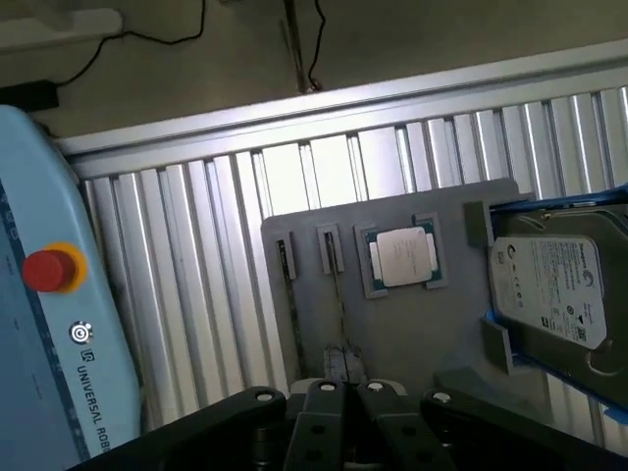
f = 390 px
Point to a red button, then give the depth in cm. (49, 270), 25.8 cm
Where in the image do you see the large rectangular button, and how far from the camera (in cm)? not in the image
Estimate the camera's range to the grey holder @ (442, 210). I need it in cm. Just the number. 30.6
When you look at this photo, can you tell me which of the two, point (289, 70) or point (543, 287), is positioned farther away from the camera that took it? point (289, 70)
